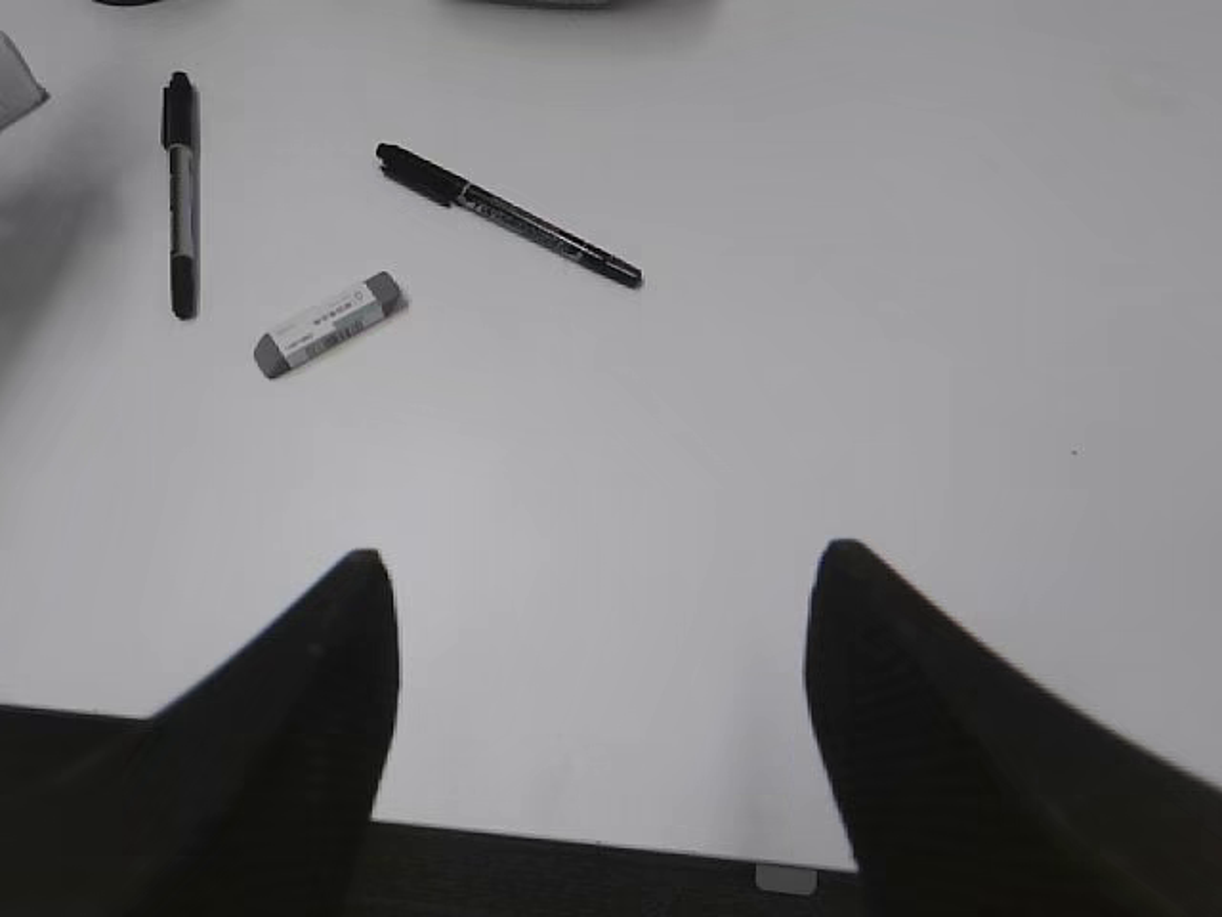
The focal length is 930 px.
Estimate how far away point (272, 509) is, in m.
0.360
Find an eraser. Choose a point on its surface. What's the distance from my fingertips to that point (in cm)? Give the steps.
Where the fingertips would meet: pixel (605, 619), depth ≈ 12.1 cm
Eraser: pixel (329, 319), depth ≈ 38.6 cm
Forward = object depth - fingertip depth = 38.6 - 12.1 = 26.5 cm
Right of the fingertips ≈ -11.6 cm
Down from the fingertips ≈ -6.8 cm
Total distance = sqrt(forward^2 + right^2 + down^2) = sqrt(26.5^2 + (-11.6)^2 + (-6.8)^2) = 29.7 cm
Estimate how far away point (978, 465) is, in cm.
36.6
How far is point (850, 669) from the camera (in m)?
0.104
